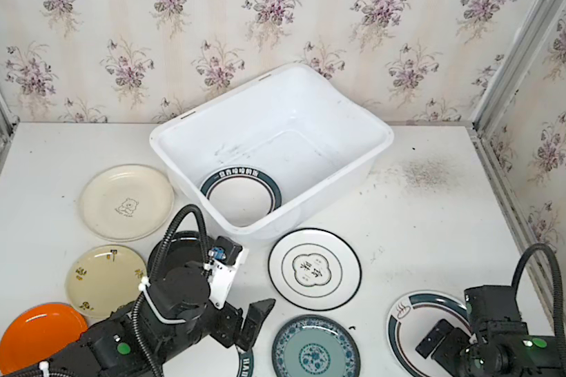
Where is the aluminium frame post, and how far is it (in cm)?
(7, 120), 124.1 cm
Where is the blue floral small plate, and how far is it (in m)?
(315, 360), 0.864 m
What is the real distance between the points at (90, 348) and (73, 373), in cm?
3.8
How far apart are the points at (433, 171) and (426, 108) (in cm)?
20.3
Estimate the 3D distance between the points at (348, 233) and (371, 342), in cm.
23.5
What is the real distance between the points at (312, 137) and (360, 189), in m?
0.182
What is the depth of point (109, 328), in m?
0.590
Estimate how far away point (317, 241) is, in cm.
100.9
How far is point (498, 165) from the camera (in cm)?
123.8
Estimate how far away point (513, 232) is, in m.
1.069
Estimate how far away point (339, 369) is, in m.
0.856
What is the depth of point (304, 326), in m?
0.900
